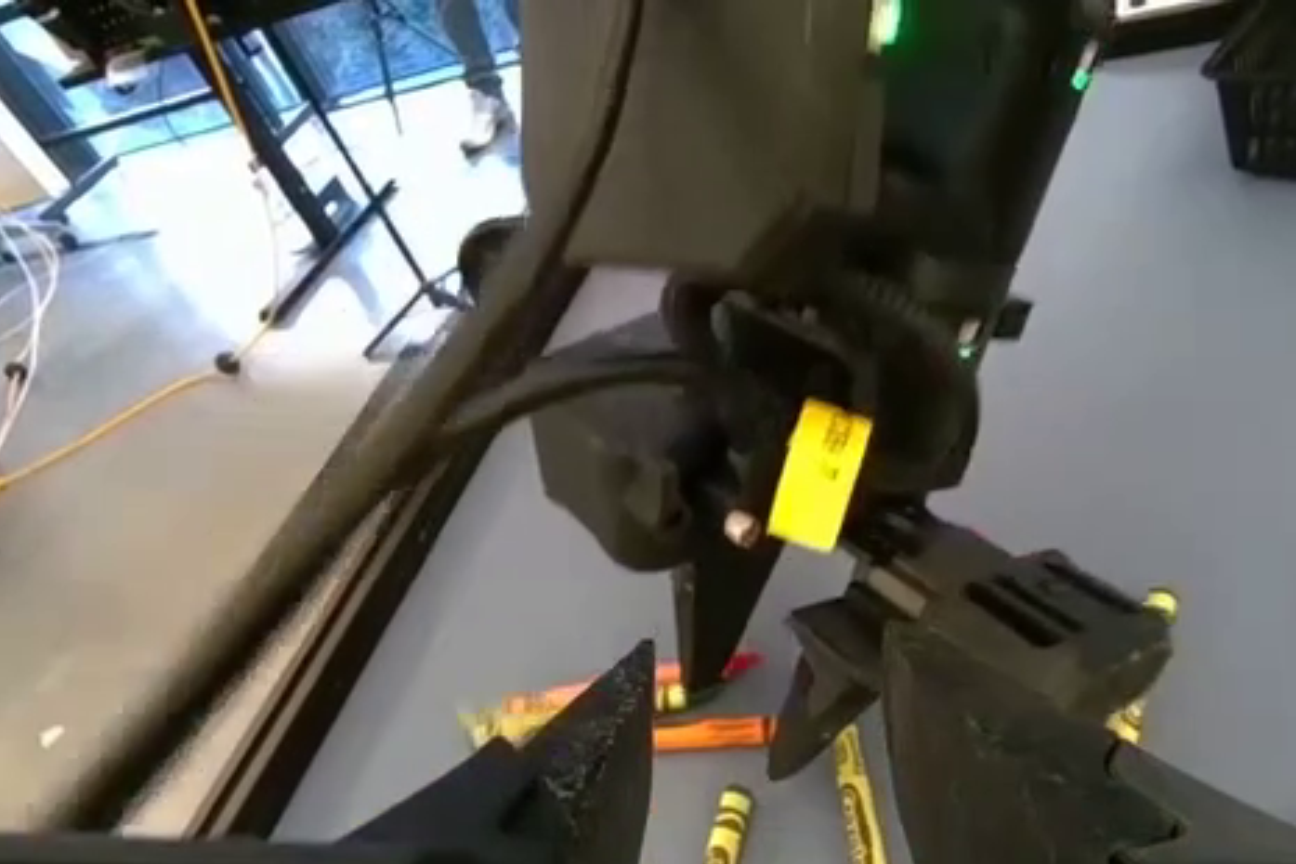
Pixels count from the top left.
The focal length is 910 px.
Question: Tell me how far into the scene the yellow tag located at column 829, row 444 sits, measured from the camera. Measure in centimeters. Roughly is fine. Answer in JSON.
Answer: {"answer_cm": 19}

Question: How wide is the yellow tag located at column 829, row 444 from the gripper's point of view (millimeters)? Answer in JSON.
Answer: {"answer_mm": 15}

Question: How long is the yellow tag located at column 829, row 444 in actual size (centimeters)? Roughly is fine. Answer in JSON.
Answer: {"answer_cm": 3}

